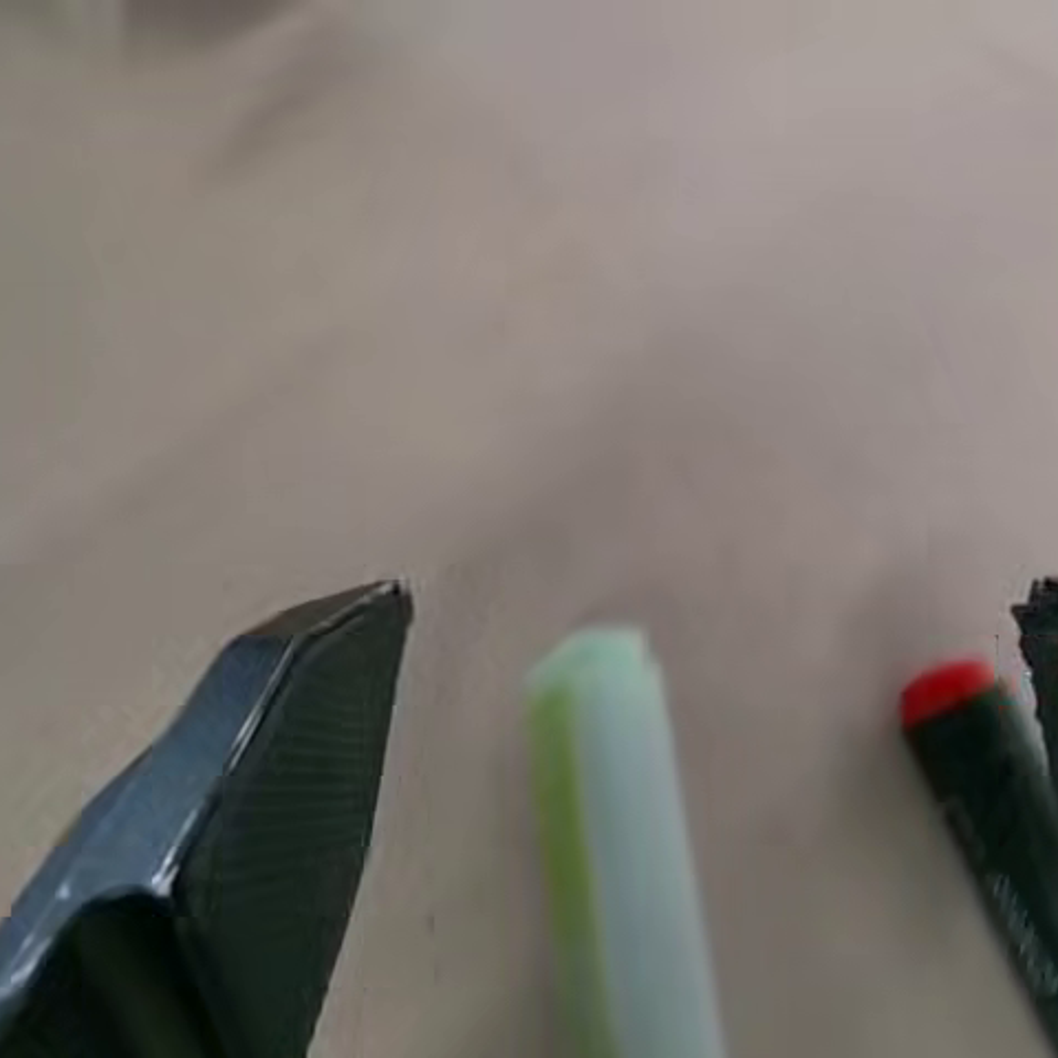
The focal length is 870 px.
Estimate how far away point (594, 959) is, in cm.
11.7
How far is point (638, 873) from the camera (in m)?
0.124
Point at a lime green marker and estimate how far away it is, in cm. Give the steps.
Pixel: (627, 838)
Endpoints: (544, 861), (685, 837)
Size in pixels = √((685 - 544)² + (861 - 837)²) = 143 px
Physical size ≈ 2.1 cm
Depth = focal length · physical size / size in pixels = 870 · 2.1 / 143 = 12.8 cm
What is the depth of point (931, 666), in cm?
14.8
